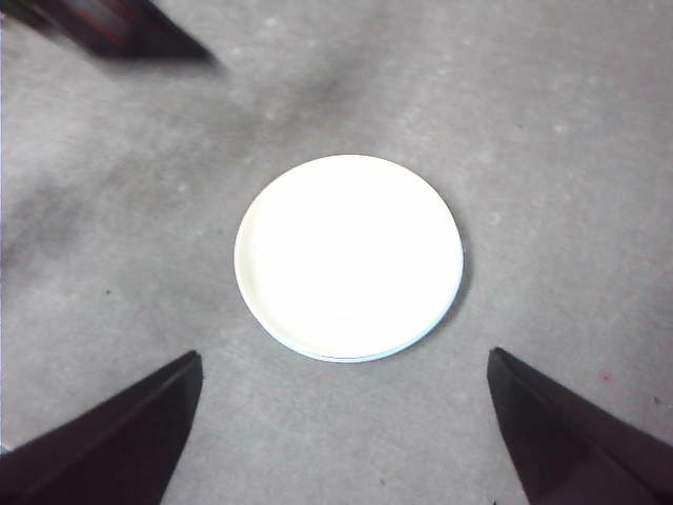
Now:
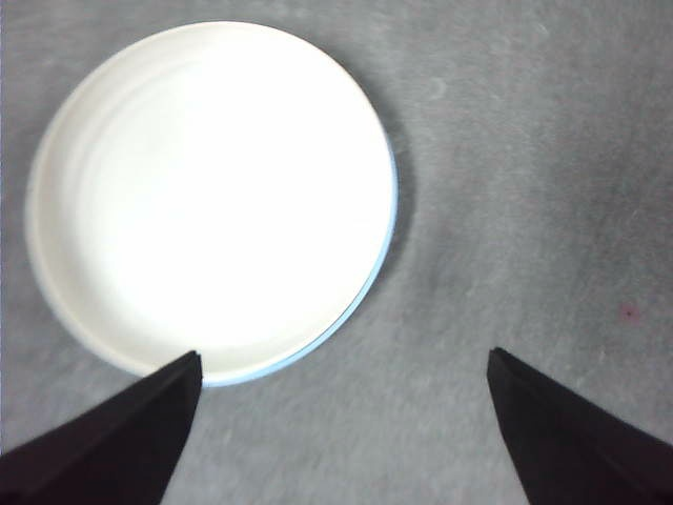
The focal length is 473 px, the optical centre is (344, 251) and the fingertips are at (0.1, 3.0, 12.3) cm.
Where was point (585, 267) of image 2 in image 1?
[579, 344]
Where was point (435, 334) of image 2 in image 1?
[474, 366]
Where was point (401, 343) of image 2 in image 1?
[450, 368]
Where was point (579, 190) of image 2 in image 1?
[580, 296]
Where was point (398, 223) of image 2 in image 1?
[457, 294]
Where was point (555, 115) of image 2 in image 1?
[569, 248]
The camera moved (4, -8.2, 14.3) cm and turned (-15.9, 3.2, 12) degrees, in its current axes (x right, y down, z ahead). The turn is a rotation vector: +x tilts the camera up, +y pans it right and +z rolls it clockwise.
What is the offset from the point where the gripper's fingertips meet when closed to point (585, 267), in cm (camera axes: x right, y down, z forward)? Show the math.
In image 1: (579, 344)
Lens distortion: small
Without the rotation = (579, 344) rotated by (15.9, -3.2, -12) degrees = (547, 165)
Shift in y = 165 − 267 = -102 px
Pixels from centre = 165 − 251 = -86 px
Depth = (focal length × move down − pixels from centre × move ahead) / shift = (473 × (-8.2) − (-86) × 14.3) / (-102) = (-3878.6 − (-1229.8)) / (-102) = -2648.8 / (-102) = 26.0 cm
Right of the camera = (x − centre x) × depth / focal length = (585 − 344) × 26.0 / 473 = 13.2 cm
Down from the camera = (y − centre y) × depth / focal length = (267 − 251) × 26.0 / 473 = 0.9 cm
From the fingertips = (right, down, depth) − fingertips = (13.2, 0.9, 26.0) − (0.1, 3.0, 12.3) = (13.1, -2.1, 13.7) cm
If I closed now, would that point be between the fingertips? no
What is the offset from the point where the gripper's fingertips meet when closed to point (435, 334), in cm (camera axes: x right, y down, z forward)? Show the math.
In image 1: (474, 366)
Lens distortion: small
Without the rotation = (474, 366) rotated by (15.9, -3.2, -12) degrees = (450, 207)
Shift in y = 207 − 334 = -127 px
Pixels from centre = 207 − 251 = -44 px
Depth = (focal length × move down − pixels from centre × move ahead) / shift = (473 × (-8.2) − (-44) × 14.3) / (-127) = (-3878.6 − (-629.2)) / (-127) = -3249.4 / (-127) = 25.6 cm
Right of the camera = (x − centre x) × depth / focal length = (435 − 344) × 25.6 / 473 = 4.9 cm
Down from the camera = (y − centre y) × depth / focal length = (334 − 251) × 25.6 / 473 = 4.5 cm
From the fingertips = (right, down, depth) − fingertips = (4.9, 4.5, 25.6) − (0.1, 3.0, 12.3) = (4.8, 1.5, 13.3) cm
If I closed now, would that point be between the fingertips? no
